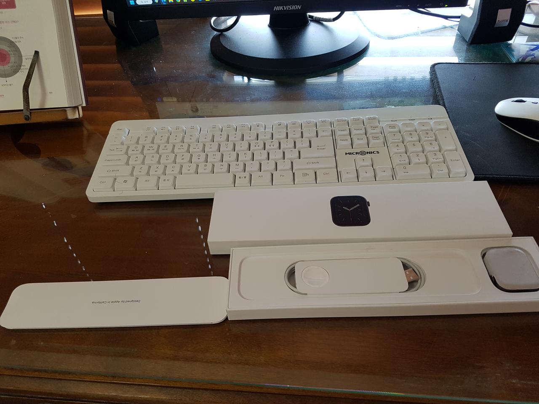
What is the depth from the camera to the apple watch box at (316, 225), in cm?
42.7
